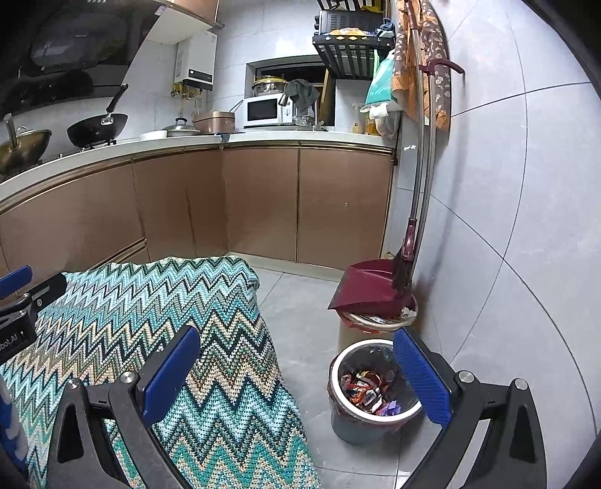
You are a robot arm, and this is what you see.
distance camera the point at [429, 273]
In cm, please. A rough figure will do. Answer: 70 cm
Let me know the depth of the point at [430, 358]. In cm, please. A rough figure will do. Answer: 8 cm
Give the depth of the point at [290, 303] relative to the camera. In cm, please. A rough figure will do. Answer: 113 cm
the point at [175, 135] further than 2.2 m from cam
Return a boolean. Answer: false
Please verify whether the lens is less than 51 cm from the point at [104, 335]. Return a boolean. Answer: true
